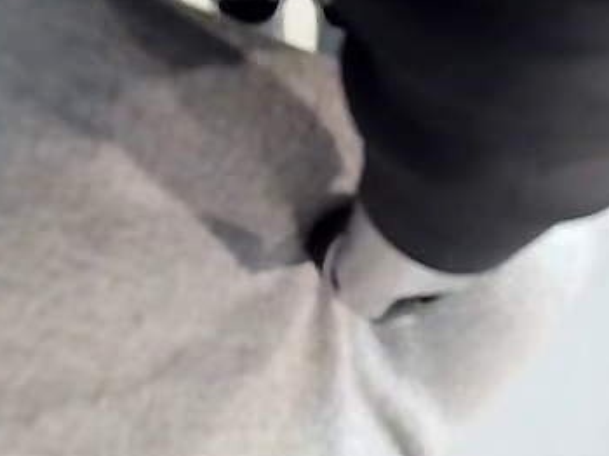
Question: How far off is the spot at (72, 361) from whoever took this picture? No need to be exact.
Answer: around 3 inches

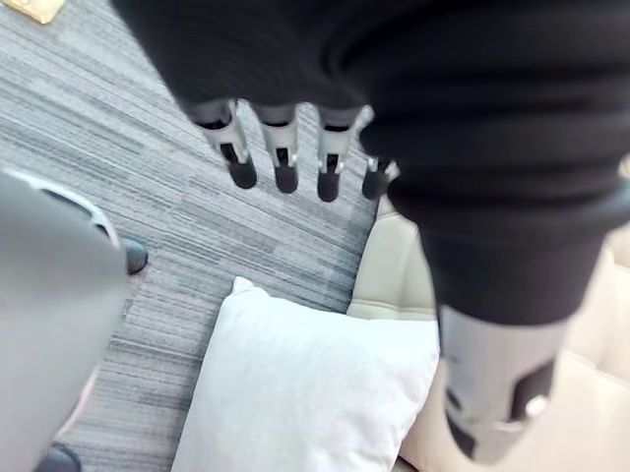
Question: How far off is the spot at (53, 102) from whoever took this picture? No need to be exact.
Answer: around 19 inches

